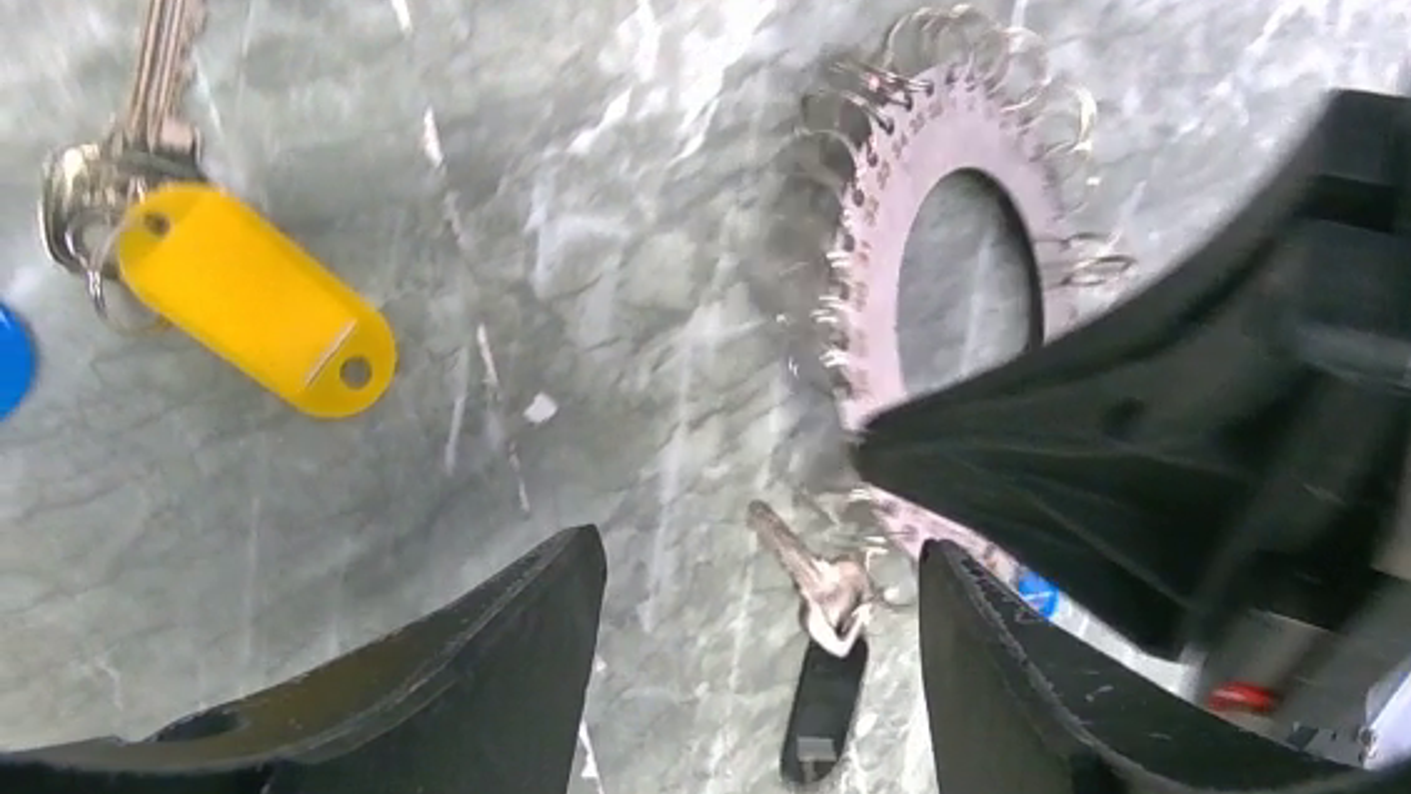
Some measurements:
Question: Which side of the photo, top or bottom, should a crop start from so that the silver key at pixel (x=835, y=588) disappears before the yellow-tagged key at pixel (x=203, y=258)?
Answer: bottom

Question: Rebuilding this photo as paper cutout layers, should the silver key at pixel (x=835, y=588) be placed in front of the yellow-tagged key at pixel (x=203, y=258)?
Answer: no

Question: Someone ordered these by distance from the lens, farthest first: the yellow-tagged key at pixel (x=203, y=258), then the silver key at pixel (x=835, y=588). Is that correct or wrong?
Answer: wrong

Question: Would the yellow-tagged key at pixel (x=203, y=258) have to move rightward in the image to sit directly above or below the silver key at pixel (x=835, y=588)?
Answer: yes

Question: If this photo were mirrored left-to-right, would the silver key at pixel (x=835, y=588) appear on the right or left of the yellow-tagged key at pixel (x=203, y=258)?
Answer: left

